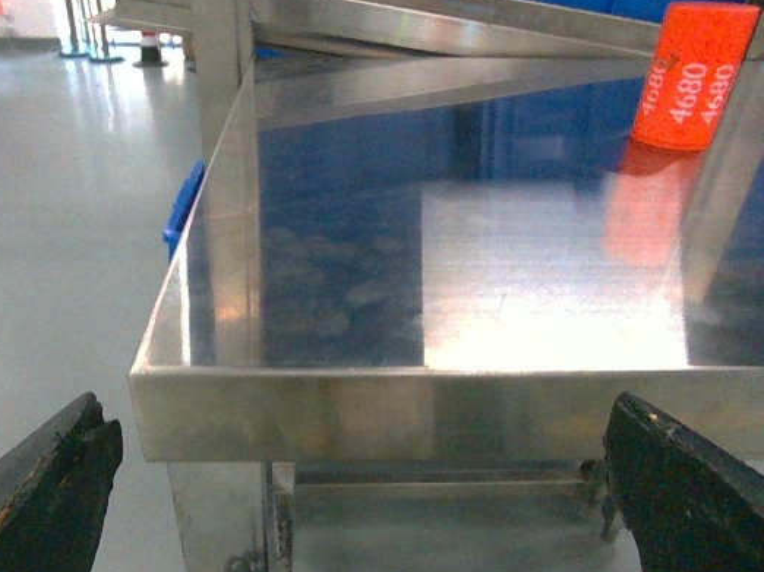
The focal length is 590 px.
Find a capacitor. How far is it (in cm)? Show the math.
Location: (694, 76)
Edges: (652, 60), (731, 86)
Apparent size = sqrt((731 - 652)**2 + (86 - 60)**2) = 83 px
Real size ~ 4.9 cm
Distance from the camera = focal length * real size / apparent size = 590 * 4.9 / 83 = 34.8 cm
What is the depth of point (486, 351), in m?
0.204
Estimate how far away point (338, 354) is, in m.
0.202
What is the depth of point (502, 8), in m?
0.692
